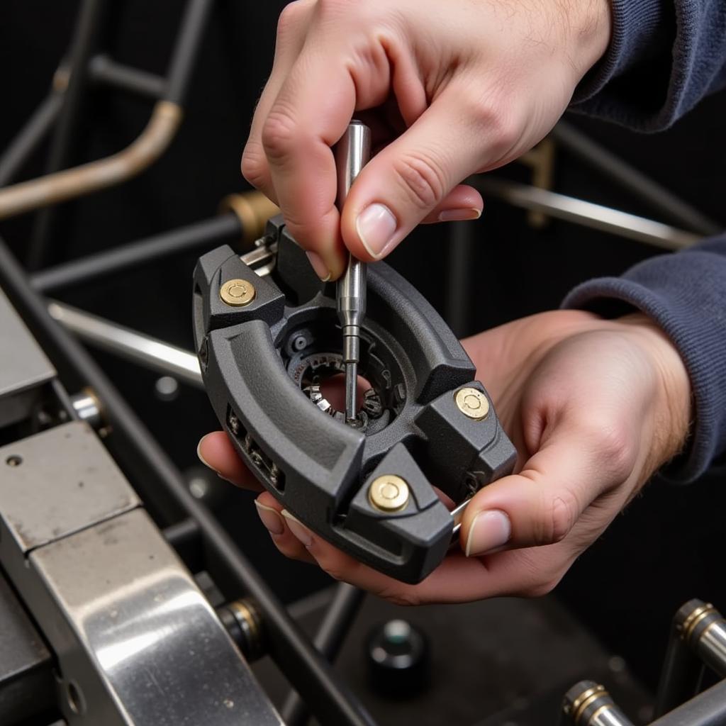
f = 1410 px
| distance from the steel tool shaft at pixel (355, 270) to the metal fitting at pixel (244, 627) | 0.148 m |
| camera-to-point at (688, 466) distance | 0.649 m |
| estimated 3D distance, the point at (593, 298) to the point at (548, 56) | 0.151 m |
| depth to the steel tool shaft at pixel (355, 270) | 0.528 m |
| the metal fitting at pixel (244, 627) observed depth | 0.554 m |
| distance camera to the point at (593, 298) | 0.682 m |
